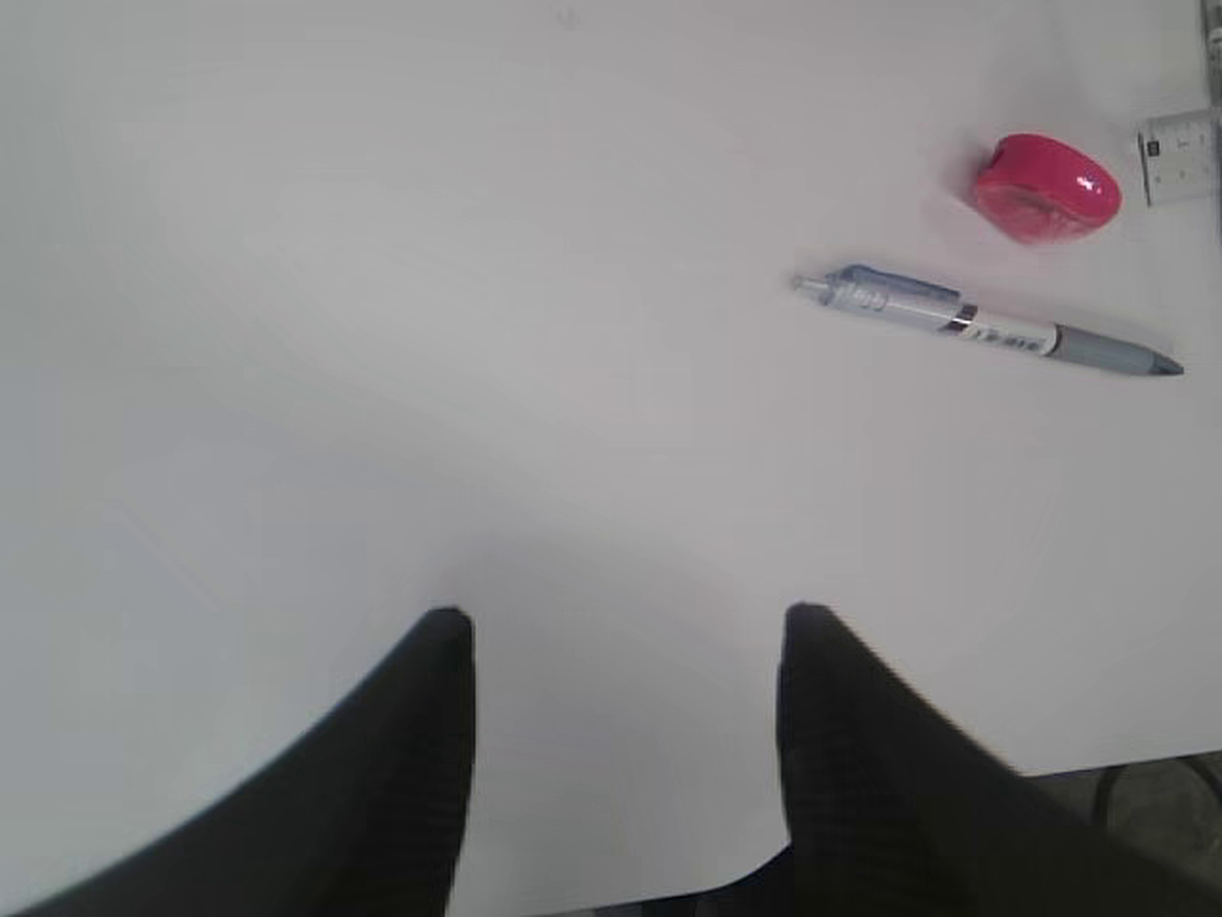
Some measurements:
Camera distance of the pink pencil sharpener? I'd estimate 29.4 centimeters.
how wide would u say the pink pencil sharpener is Around 4.2 centimeters across.
